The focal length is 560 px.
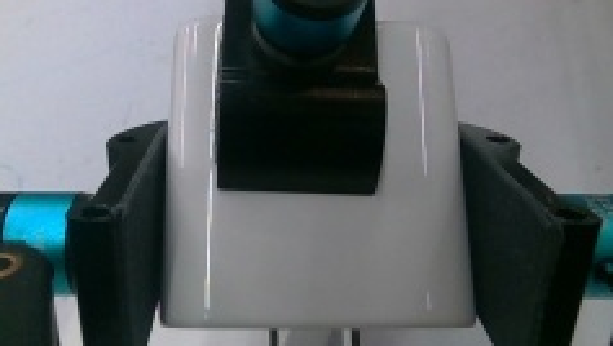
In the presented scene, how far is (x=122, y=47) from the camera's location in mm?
335

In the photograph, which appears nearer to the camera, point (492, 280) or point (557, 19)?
point (492, 280)

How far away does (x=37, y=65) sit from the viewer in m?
0.365

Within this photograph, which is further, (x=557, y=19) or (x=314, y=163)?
(x=557, y=19)

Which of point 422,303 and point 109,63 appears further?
point 109,63

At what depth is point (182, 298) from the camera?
3.38 inches

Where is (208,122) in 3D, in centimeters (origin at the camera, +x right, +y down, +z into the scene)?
(-1.7, -0.9, 9.4)

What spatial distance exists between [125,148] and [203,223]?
0.018 meters

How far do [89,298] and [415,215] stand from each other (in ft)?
0.169

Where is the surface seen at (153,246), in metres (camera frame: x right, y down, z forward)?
(-0.024, 0.011, 0.085)

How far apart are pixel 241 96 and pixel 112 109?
0.243m

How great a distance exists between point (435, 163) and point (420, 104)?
0.035ft

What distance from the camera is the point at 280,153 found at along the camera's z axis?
88mm

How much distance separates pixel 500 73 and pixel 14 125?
0.926 ft

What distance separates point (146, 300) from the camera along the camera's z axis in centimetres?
8.2

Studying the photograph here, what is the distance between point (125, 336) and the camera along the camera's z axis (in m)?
0.076

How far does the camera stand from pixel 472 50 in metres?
0.235

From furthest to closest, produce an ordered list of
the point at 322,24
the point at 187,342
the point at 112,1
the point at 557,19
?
the point at 112,1 → the point at 557,19 → the point at 187,342 → the point at 322,24

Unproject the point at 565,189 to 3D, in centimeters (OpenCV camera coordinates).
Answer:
(8.4, 0.5, 19.1)

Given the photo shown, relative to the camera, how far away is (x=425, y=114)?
98mm

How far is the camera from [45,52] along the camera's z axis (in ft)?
1.210

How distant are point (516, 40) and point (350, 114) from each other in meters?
0.167

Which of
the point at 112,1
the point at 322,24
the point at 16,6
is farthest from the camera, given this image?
the point at 16,6
